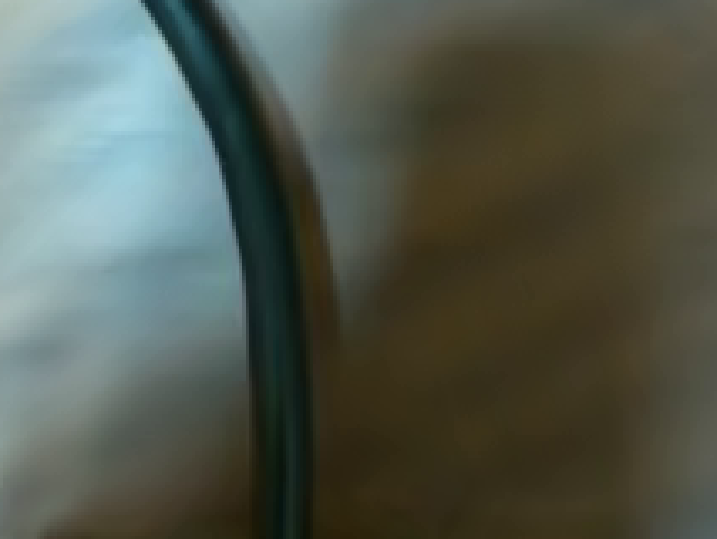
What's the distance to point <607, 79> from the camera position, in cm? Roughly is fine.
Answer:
9 cm.
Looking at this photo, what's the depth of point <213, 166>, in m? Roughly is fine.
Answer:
0.09 m.
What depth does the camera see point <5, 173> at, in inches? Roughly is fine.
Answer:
4 in.
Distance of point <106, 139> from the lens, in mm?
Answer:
94 mm.
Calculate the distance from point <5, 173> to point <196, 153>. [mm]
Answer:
18 mm.
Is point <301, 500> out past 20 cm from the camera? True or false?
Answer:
False.
